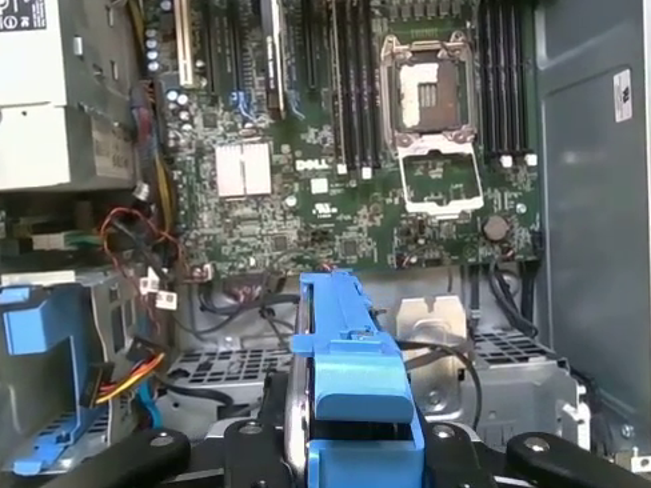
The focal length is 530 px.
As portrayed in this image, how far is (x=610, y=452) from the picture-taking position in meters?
0.345

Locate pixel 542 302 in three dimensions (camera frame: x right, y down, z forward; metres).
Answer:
(0.193, 0.052, 0.482)

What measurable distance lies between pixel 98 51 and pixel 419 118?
257 millimetres

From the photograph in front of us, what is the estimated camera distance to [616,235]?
1.162 feet

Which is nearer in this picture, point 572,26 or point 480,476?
point 480,476

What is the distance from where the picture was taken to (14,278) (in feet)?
1.004

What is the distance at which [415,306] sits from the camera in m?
0.380

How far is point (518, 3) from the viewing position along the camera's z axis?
0.449 m

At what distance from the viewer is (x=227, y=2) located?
43.1 centimetres

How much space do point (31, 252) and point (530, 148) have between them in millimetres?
400

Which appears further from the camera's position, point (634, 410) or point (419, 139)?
point (419, 139)

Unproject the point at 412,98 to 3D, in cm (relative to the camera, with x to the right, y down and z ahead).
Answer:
(7.3, -12.3, 44.9)

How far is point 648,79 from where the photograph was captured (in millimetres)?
315

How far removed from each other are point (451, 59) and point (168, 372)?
349 mm

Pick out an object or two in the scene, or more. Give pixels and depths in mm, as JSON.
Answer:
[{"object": "disk", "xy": [355, 371], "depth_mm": 104}]

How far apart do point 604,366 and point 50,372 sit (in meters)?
0.396

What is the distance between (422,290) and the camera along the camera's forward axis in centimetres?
48.0

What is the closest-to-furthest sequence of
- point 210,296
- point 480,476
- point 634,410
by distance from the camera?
point 480,476 < point 634,410 < point 210,296
